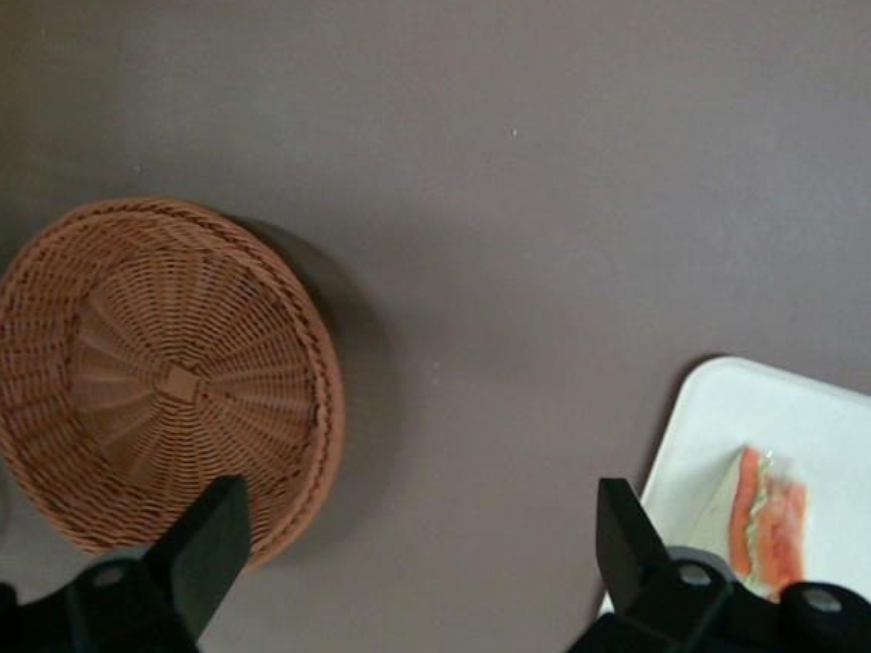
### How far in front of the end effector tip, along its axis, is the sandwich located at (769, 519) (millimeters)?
201 mm from the fingertips.

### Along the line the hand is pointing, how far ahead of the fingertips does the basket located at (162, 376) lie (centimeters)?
Around 30.2 cm to go.

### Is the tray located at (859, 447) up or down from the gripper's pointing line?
In the end effector's frame, the vertical direction toward the tray located at (859, 447) is down.

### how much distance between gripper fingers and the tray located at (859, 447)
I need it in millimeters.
I estimate 393 mm.

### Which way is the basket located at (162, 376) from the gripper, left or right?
My answer: left.

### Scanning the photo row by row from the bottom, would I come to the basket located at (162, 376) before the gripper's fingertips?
No.

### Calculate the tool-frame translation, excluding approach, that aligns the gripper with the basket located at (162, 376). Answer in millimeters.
It's 233 mm left and 64 mm down in the gripper's frame.

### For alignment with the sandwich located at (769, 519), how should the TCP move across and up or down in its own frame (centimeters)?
Go 20.8 cm right and 13.0 cm down.

